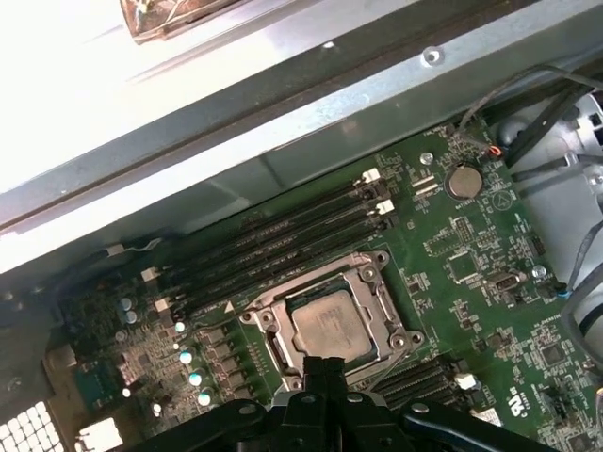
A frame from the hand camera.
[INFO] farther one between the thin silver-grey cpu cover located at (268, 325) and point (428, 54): the thin silver-grey cpu cover located at (268, 325)
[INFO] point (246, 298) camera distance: 24.1 cm
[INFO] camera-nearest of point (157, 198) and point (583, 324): point (157, 198)
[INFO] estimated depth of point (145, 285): 24.4 cm
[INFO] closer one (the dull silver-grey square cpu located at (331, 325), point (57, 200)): point (57, 200)
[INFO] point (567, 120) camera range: 24.9 cm
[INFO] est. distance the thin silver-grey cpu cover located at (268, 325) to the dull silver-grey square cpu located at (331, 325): 4.0 cm
